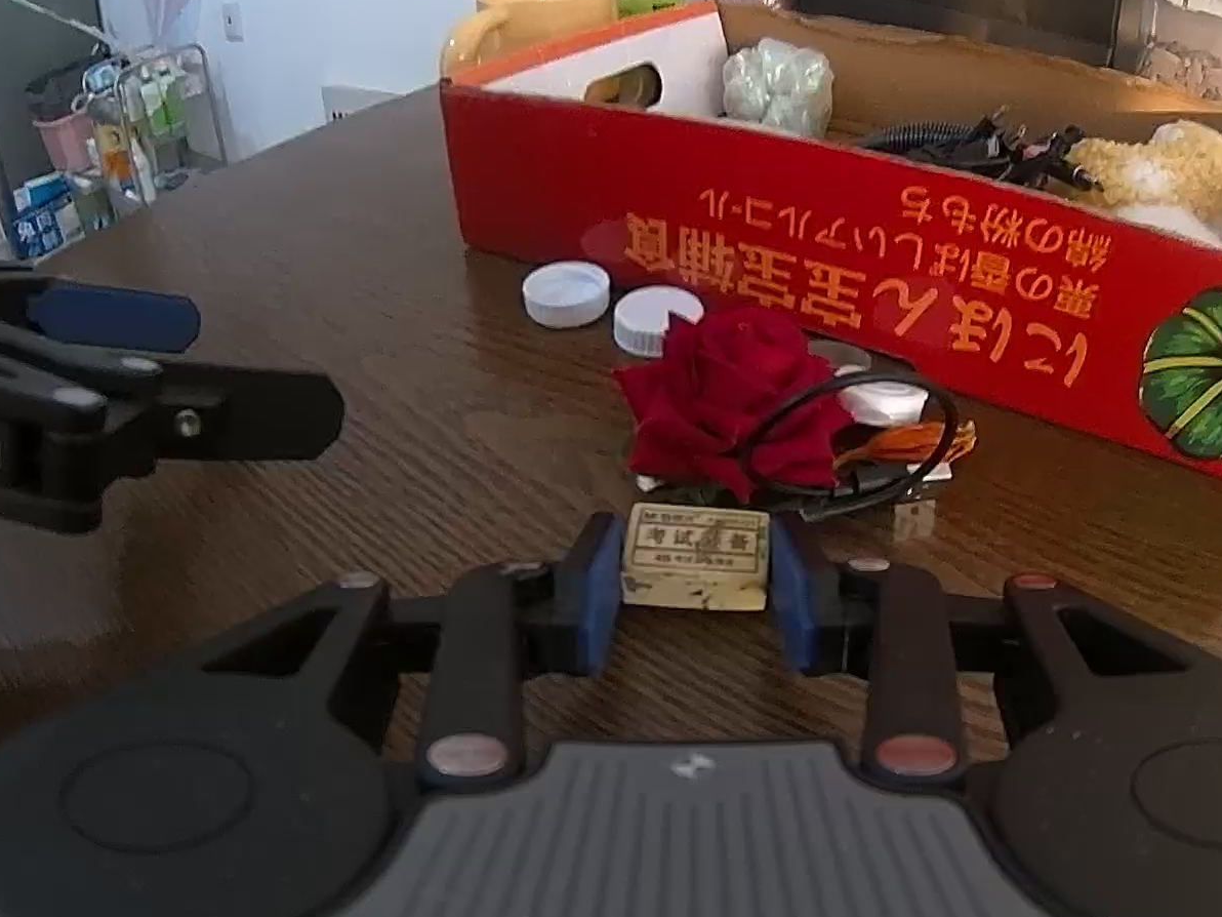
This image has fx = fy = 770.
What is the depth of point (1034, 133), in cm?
37.4
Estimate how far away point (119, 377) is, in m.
0.096
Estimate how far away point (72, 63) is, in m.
1.732
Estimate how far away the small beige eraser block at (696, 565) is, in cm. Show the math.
Real size ≈ 2.1 cm
Edges: (694, 610), (699, 506)
Apparent size = √((699 − 694)² + (610 − 506)²) = 104 px
Depth = focal length × real size / apparent size = 770 × 2.1 / 104 = 15.5 cm
